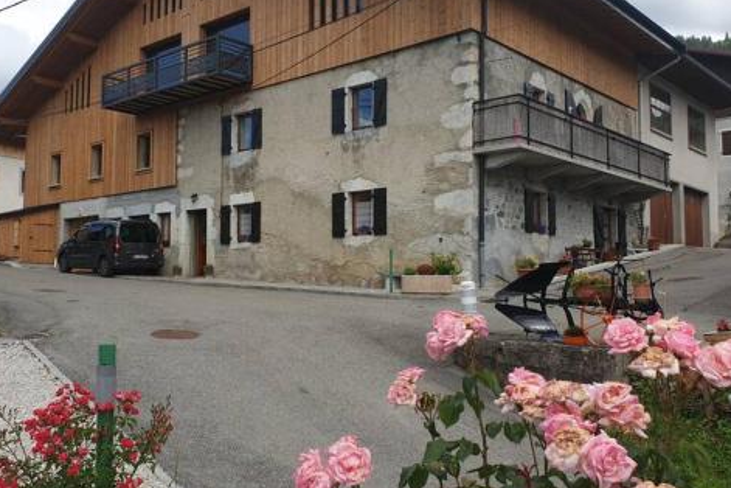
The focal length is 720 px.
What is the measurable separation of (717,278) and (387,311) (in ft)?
27.8

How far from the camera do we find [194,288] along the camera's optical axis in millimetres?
17966

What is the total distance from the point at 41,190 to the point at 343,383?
25.9m

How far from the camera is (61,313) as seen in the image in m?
11.6

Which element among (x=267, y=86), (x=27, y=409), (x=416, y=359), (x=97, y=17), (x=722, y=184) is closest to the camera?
(x=27, y=409)

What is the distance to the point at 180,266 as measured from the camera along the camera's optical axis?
23382mm

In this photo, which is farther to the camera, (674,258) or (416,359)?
(674,258)

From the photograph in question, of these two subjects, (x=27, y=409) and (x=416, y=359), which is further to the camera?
(x=416, y=359)

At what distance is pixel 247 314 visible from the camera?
39.1ft

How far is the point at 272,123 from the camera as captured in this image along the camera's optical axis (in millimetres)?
20801

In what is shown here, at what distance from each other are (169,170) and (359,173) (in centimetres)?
839

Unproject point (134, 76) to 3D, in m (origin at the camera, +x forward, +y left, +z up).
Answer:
(24.05, 7.93, 5.73)

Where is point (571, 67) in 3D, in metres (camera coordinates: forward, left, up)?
(21.23, -5.96, 5.12)

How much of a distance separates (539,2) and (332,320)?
1249 centimetres

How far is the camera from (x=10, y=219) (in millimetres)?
31099

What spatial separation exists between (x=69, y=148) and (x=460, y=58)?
17.9 m

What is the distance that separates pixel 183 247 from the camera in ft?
76.6

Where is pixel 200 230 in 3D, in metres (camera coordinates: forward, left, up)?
(23.40, 5.45, 0.44)

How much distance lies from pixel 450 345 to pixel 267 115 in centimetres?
1924

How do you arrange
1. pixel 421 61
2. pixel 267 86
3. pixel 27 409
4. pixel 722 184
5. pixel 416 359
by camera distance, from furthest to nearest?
1. pixel 722 184
2. pixel 267 86
3. pixel 421 61
4. pixel 416 359
5. pixel 27 409

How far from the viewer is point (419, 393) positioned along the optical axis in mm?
2646

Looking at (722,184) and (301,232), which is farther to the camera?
(722,184)

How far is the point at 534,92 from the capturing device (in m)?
19.2
